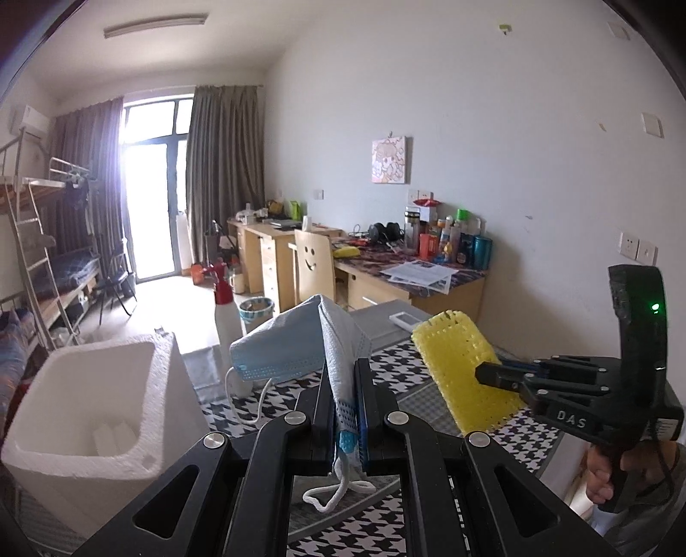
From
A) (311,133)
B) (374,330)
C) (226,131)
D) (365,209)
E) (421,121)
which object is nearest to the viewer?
(374,330)

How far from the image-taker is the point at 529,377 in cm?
14.4

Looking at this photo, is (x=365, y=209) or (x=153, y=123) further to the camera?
(x=153, y=123)

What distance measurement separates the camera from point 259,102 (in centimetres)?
291.9

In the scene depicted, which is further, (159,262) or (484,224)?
(159,262)

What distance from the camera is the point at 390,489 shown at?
23.5 centimetres

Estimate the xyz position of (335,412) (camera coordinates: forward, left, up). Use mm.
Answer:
(89, 3, -41)

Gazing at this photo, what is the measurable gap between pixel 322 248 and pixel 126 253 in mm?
3038

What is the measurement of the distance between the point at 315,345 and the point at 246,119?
159.12 inches

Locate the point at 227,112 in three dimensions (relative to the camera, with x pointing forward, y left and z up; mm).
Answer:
(2738, 1645, 2601)

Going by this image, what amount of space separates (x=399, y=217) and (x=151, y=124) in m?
3.676

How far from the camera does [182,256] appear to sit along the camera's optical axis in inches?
127.28

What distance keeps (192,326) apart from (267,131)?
9.048 ft

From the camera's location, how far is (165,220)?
2963mm

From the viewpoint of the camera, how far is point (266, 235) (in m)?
1.903

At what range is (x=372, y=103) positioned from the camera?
1.448 m

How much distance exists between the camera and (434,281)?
2.909 ft

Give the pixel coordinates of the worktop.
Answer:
[398, 355]
